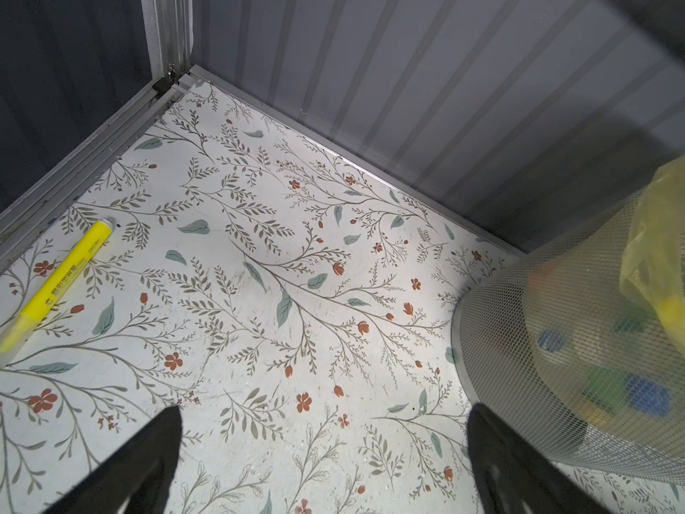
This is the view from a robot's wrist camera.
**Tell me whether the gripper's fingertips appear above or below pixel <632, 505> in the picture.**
above

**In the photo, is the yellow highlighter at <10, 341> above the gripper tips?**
yes

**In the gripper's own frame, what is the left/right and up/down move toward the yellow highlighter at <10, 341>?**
left 0.239 m, then down 0.065 m

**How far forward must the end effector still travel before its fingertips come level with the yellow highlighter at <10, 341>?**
0.107 m

